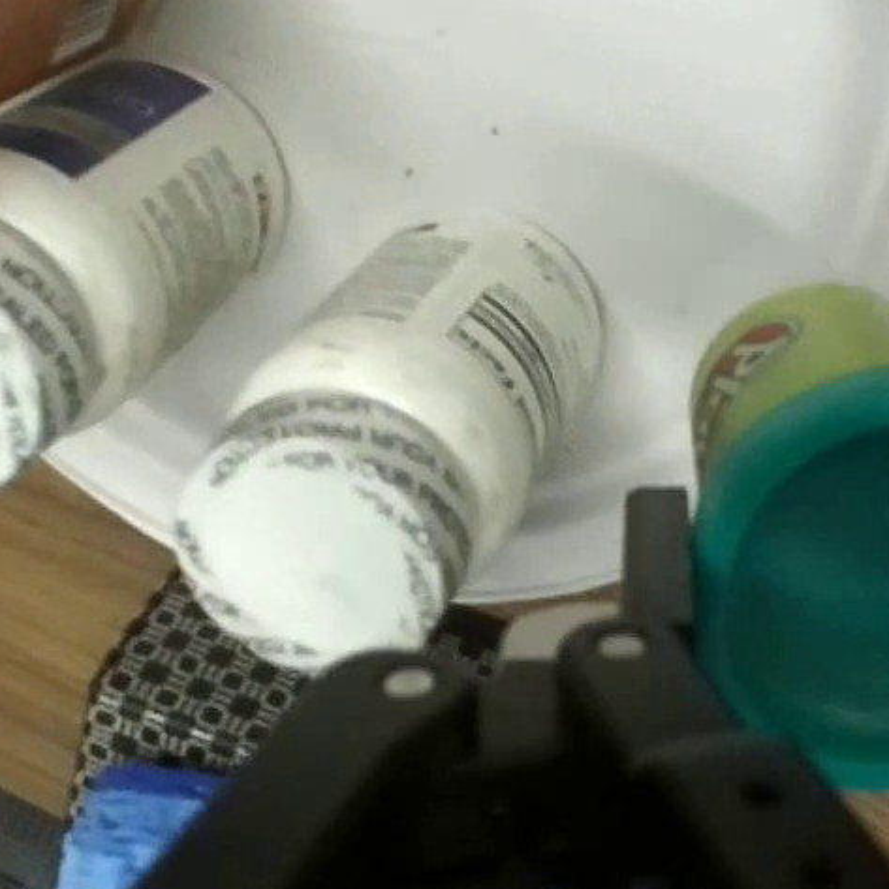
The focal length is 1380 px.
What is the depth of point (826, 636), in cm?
15.9
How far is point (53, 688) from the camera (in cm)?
33.1
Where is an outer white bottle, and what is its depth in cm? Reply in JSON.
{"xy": [416, 421], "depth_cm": 19.4}
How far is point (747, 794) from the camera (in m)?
0.096
